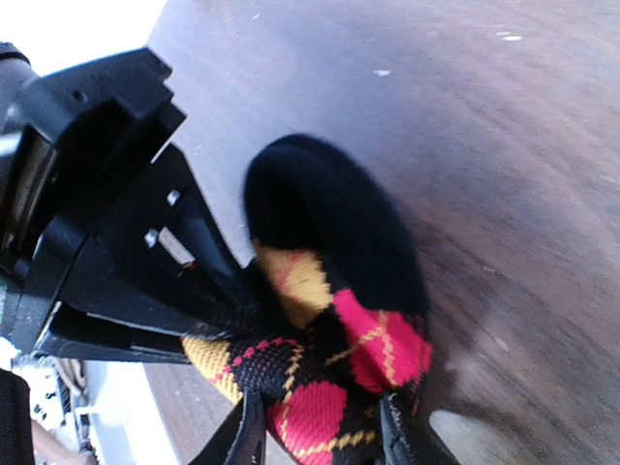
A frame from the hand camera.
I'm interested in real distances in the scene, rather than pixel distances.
- direct distance pixel (561, 355)–pixel (434, 127): 0.07m
- pixel (539, 405) to pixel (412, 232) dist: 0.06m
- distance from pixel (152, 430) to pixel (84, 427): 0.55m
